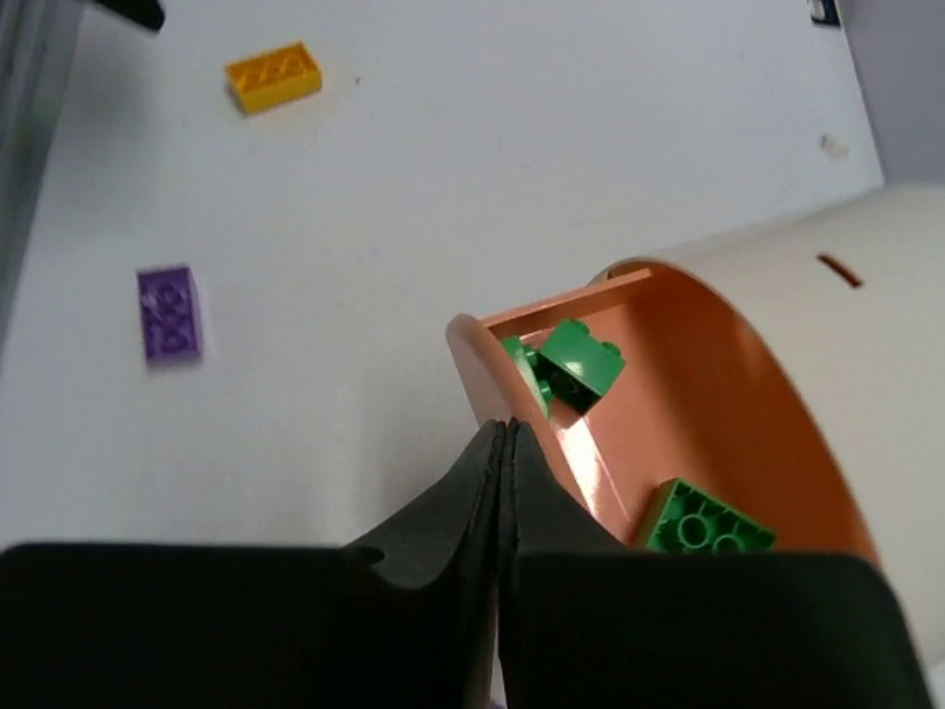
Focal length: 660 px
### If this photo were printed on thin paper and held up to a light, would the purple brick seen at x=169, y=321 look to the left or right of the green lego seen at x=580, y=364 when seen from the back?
right

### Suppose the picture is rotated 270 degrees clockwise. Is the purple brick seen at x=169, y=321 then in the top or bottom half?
bottom

